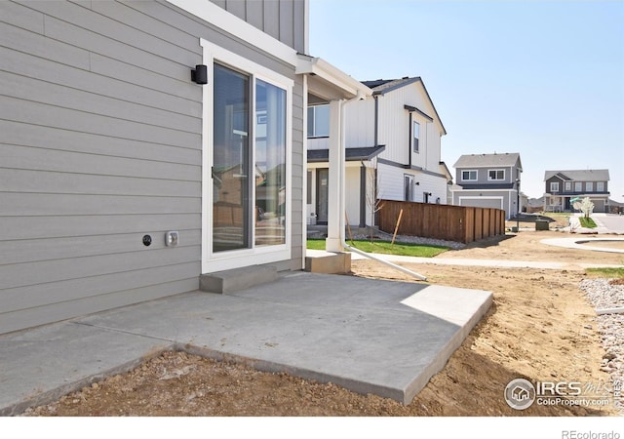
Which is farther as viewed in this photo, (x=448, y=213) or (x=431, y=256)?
(x=448, y=213)

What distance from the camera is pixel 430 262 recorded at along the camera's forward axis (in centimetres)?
1017

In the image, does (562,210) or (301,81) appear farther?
(562,210)

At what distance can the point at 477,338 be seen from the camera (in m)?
3.84

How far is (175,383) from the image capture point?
2.51 meters

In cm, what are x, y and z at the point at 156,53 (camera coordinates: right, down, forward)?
(-147, -157, 430)

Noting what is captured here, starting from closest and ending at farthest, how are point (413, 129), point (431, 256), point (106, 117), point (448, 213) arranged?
point (106, 117), point (431, 256), point (448, 213), point (413, 129)

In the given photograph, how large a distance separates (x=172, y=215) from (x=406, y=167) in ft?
53.8

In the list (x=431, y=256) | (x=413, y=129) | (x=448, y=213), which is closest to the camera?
(x=431, y=256)

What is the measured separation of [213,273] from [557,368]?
3.34 metres

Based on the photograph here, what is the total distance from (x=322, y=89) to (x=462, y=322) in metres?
4.65

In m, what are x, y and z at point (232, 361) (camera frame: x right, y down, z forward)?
(-0.49, 0.88, 2.82)

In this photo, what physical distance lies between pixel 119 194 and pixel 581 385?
387 centimetres

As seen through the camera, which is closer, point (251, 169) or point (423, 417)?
point (423, 417)

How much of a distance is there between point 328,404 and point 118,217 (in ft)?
8.50

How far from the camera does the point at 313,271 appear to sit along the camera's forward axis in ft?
22.1

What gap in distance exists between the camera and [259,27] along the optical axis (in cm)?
580

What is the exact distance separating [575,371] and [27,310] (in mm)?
4094

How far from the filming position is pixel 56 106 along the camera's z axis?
344 cm

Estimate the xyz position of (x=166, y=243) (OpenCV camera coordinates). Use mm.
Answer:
(-1413, 232, 4418)

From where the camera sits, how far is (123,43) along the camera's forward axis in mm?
3973

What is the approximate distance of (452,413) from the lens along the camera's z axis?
2.38m

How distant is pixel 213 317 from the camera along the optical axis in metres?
3.74
